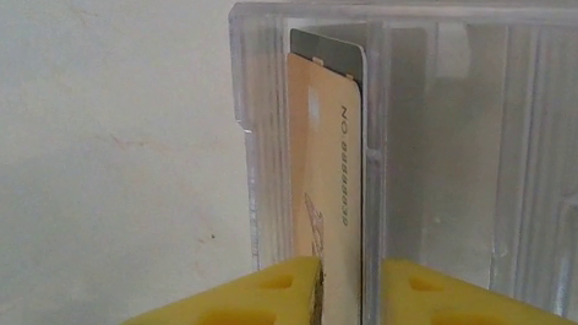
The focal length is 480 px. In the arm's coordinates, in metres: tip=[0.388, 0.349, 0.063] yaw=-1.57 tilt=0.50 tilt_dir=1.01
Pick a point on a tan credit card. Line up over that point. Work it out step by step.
Tan credit card: at (328, 180)
Where the gripper would land: (371, 254)
Offset right in the picture ≈ -0.014 m
Offset up in the picture ≈ 0.012 m
Picture right, in the arm's axes = (cos(yaw), sin(yaw)) = (cos(-1.57), sin(-1.57)) = (0.001, -1.000)
Picture up, in the arm's axes = (-sin(yaw), cos(yaw)) = (1.000, 0.001)
Move = offset right × picture right + offset up × picture up = -0.014 × (0.001, -1.000) + 0.012 × (1.000, 0.001) = (0.012, 0.014) m
Goal = tip + move = (0.388, 0.349) + (0.012, 0.014) = (0.400, 0.363) m
Length of the move = √(0.012² + 0.014²) = 0.018 m
Lined up to begin with (within 0.02 m)? 0.018 < 0.02, so yes
